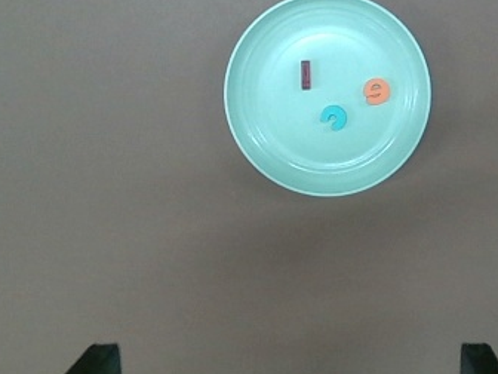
Question: What 3D move, in the hand's own frame, puts the fingertips on the round pale mint-green plate seen at column 352, row 42, in centimetres? A rough figure will do. Return JSON. Use signs: + is right and down and forward.
Answer: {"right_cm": 3, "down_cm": -12, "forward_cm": 41}

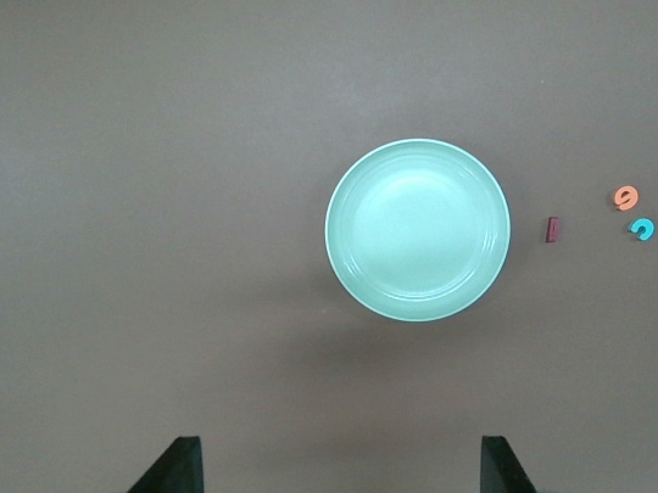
Question: What 3D move, in the hand's own frame, puts the fingertips on the round pale mint-green plate seen at column 419, row 214, in centimetres? A rough figure will do. Return JSON. Use signs: + is right and down and forward.
Answer: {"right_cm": 6, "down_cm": -9, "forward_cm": 37}

